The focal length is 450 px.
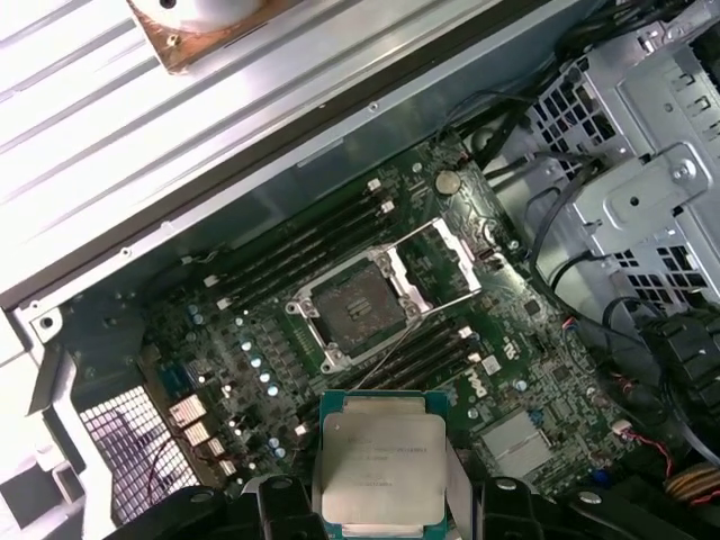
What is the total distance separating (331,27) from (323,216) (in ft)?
0.564

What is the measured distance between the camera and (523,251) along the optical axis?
0.348 metres

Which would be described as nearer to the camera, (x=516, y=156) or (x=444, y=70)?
(x=444, y=70)

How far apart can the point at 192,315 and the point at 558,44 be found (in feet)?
1.120

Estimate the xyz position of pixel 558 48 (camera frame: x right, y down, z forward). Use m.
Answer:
(0.145, -0.163, 0.320)

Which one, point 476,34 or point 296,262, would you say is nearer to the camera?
point 476,34

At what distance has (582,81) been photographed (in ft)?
0.966

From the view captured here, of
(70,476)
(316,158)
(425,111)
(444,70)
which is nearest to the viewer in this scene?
(444,70)

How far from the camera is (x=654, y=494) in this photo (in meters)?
0.306

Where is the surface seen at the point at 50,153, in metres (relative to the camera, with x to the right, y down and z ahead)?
(-0.267, -0.105, 0.382)

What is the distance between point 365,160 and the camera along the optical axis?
0.328m

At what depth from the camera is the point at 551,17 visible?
22.0 centimetres

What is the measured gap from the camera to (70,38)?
38.5cm

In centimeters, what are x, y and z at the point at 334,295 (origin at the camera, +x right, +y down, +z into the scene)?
(-1.8, 1.7, 35.9)

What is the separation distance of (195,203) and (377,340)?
0.636 feet

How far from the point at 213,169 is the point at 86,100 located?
0.261m

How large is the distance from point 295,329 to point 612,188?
0.247 metres

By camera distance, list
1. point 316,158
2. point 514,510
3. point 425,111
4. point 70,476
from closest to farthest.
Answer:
point 514,510 < point 316,158 < point 425,111 < point 70,476

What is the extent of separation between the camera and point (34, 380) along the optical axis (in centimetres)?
21.2

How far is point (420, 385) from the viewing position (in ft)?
1.176

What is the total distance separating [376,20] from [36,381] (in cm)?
36.8

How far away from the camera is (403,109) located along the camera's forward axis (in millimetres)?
235

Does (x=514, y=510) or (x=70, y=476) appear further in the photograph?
(x=70, y=476)
